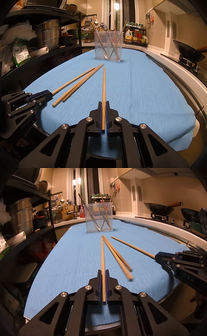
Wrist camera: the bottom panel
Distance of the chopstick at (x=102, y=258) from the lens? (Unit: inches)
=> 7.0in
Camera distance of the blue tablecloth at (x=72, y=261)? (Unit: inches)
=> 6.9in
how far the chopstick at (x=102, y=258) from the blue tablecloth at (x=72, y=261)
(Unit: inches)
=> 2.8in
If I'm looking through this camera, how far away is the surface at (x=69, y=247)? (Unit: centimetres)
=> 24.8cm
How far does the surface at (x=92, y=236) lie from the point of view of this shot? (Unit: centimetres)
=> 34.5cm
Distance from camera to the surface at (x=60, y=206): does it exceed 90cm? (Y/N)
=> Y
